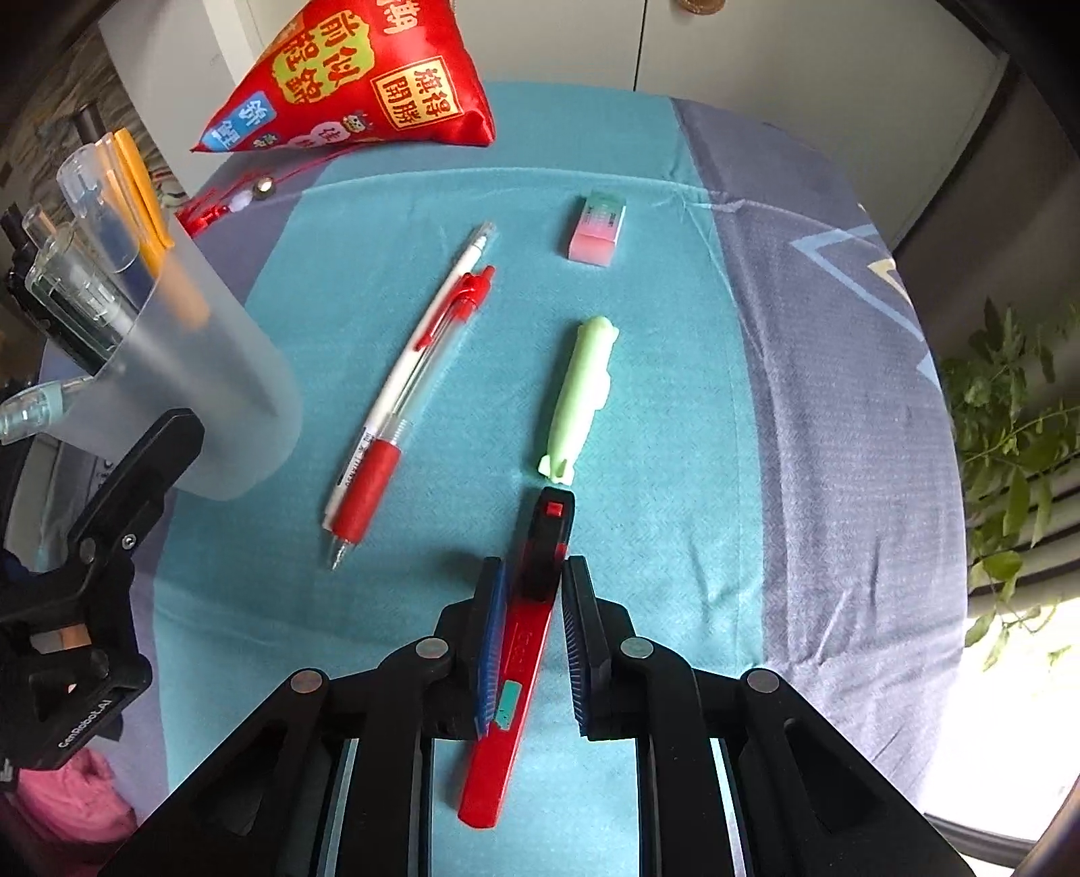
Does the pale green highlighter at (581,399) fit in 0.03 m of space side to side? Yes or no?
Yes.

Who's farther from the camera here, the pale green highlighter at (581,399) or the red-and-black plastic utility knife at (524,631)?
The pale green highlighter.

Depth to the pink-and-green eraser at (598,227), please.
Approximately 16.8 cm.

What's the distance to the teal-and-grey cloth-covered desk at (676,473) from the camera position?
Approximately 14.1 cm.

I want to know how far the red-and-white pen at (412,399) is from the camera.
Approximately 14.8 cm.

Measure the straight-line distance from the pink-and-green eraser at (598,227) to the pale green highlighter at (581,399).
Approximately 9.3 cm.

